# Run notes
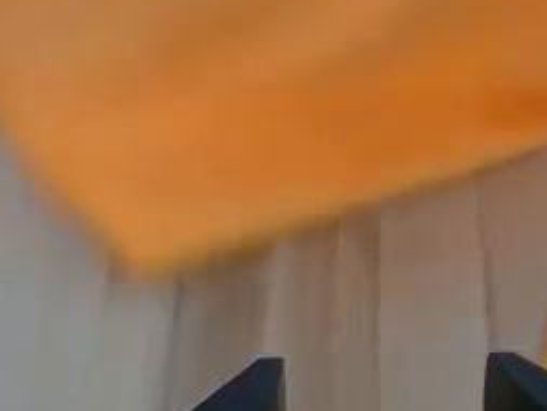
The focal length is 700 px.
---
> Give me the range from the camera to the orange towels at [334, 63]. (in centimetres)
approx. 31.5 cm
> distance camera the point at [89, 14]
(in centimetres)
approx. 32.5 cm
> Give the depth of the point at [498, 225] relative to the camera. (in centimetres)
approx. 29.5 cm
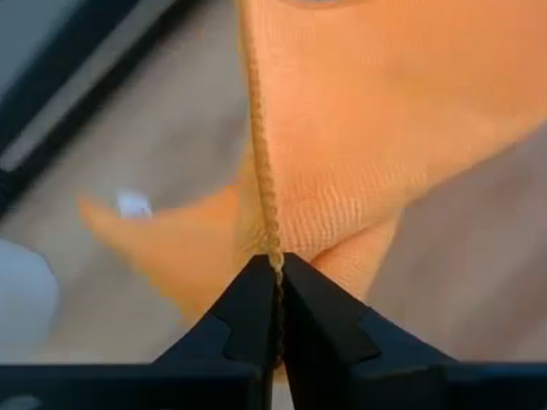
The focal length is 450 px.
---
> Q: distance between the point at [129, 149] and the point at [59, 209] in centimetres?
approx. 8.5 cm
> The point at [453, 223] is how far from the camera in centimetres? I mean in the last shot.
approx. 32.1 cm
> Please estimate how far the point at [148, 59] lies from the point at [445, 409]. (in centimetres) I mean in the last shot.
approx. 40.5 cm
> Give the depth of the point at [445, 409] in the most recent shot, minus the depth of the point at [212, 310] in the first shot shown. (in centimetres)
-22.6 cm
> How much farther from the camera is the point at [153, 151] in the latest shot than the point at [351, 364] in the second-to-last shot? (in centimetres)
12.1 cm
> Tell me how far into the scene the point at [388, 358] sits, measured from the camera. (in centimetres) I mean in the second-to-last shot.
approx. 26.1 cm
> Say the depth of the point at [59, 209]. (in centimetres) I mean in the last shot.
approx. 39.0 cm
